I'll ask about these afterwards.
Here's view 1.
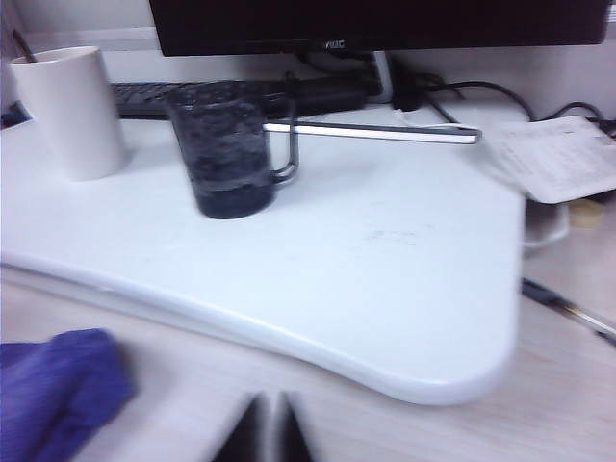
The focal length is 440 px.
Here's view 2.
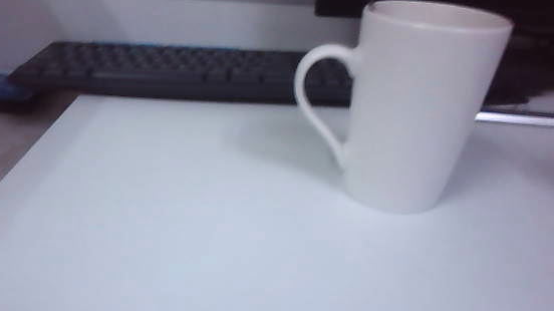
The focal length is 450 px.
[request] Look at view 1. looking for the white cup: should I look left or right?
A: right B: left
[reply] B
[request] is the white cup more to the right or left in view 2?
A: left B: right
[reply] B
